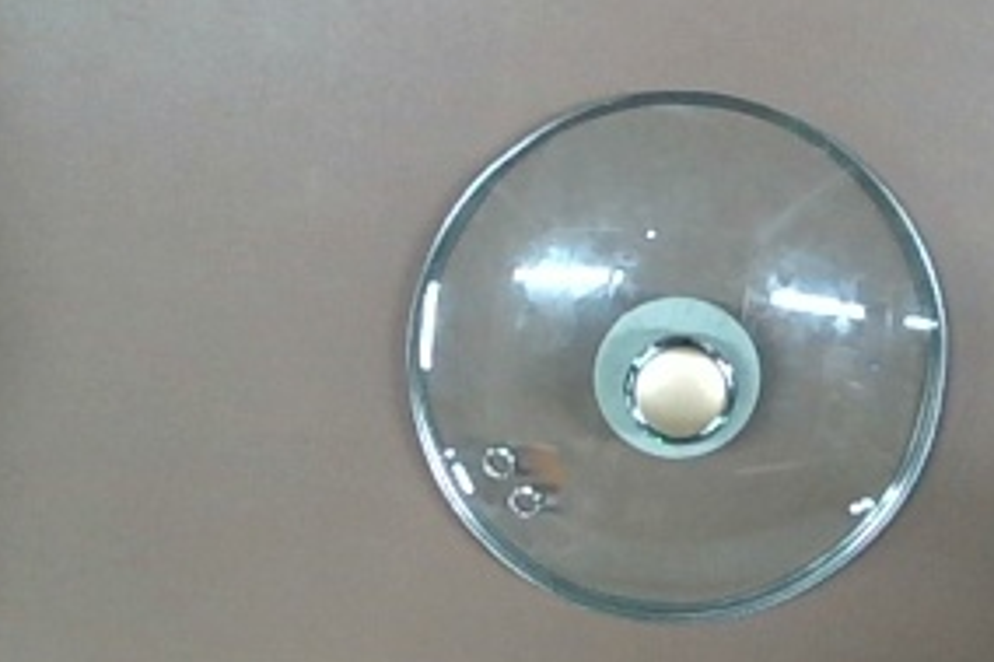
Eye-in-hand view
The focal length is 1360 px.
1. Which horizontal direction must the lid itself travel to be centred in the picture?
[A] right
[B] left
B
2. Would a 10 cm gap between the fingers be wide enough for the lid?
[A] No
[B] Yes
A
